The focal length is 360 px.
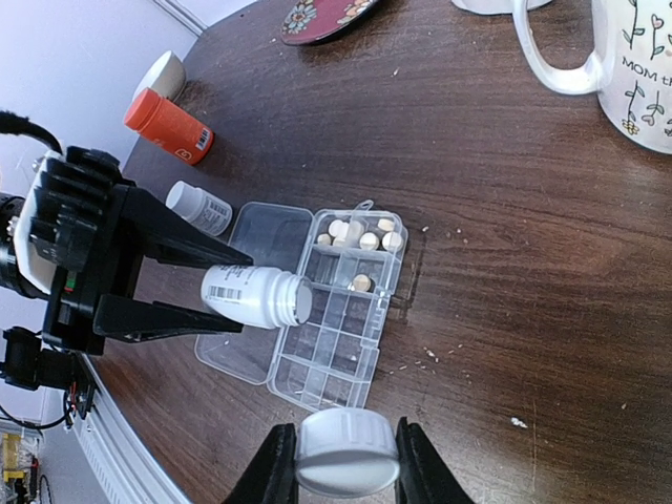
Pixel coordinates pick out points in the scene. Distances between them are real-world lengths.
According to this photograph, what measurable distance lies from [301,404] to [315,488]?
5.44 inches

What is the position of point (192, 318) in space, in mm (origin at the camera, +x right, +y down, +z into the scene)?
(-75, 35, 168)

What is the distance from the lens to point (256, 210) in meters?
0.307

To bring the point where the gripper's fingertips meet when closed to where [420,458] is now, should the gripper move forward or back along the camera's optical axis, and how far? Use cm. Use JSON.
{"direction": "back", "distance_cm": 2.1}

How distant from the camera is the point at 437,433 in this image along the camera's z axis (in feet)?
0.551

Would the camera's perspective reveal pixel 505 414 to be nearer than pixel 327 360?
Yes

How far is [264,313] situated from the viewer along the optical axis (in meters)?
0.171

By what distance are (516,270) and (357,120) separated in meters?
0.177

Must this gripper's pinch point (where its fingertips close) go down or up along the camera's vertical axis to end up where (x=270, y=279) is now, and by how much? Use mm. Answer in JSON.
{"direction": "up", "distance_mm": 39}

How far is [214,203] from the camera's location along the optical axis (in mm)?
312

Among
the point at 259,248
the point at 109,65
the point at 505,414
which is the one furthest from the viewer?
the point at 109,65

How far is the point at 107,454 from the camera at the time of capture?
334 millimetres

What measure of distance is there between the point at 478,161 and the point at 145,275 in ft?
1.285

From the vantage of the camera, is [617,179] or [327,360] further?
[327,360]

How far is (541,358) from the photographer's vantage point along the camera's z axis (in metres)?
0.153

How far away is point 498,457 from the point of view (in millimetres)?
146

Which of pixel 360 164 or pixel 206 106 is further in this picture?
pixel 206 106

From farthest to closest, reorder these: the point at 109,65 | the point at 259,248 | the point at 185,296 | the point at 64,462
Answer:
the point at 109,65 > the point at 64,462 > the point at 185,296 > the point at 259,248

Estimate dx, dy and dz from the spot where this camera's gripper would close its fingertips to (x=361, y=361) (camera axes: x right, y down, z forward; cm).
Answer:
(1.0, 0.9, 10.0)

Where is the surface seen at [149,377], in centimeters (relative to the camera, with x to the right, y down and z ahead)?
(-20.5, 13.7, 32.6)

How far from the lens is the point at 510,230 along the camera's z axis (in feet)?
0.604

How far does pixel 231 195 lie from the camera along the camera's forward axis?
0.343m

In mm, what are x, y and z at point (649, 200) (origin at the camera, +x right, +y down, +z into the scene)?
(167, -26, 141)

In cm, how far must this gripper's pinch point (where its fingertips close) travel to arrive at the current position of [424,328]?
11.2

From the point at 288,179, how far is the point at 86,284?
7.66 inches

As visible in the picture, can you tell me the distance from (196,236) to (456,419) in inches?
6.60

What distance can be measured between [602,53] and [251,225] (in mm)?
285
